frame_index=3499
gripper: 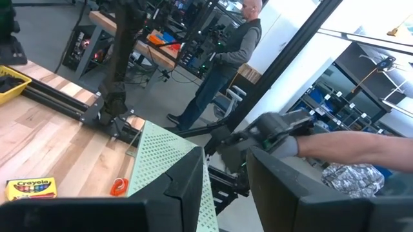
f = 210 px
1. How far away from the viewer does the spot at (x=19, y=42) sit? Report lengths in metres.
It's 0.42 meters away.
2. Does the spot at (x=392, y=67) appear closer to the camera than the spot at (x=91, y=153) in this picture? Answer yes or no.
No.
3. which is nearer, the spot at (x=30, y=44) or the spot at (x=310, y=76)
Pretty sure it's the spot at (x=30, y=44).
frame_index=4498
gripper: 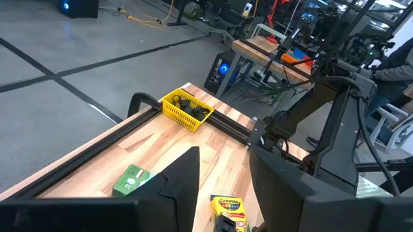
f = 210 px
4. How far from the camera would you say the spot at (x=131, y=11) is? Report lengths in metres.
It's 4.08 meters away.
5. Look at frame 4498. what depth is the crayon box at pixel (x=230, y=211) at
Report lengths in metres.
It's about 0.47 meters away.
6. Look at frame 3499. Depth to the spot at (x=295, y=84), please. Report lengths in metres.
The camera is 4.35 meters from the spot at (x=295, y=84).
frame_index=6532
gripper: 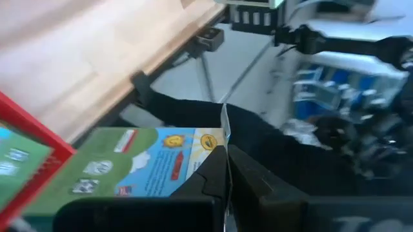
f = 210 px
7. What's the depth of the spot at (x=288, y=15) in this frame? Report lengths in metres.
Approximately 0.75 meters.
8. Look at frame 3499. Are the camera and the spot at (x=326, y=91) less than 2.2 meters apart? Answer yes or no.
No.
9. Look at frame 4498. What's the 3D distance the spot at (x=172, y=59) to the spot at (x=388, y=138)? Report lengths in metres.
The distance is about 2.93 meters.
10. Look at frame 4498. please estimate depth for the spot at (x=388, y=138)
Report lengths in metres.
2.40 meters or so.
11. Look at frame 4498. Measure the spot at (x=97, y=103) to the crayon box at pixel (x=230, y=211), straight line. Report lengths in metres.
Around 1.72 meters, point to point.
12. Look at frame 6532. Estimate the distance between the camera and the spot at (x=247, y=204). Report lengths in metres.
That's 0.07 meters.
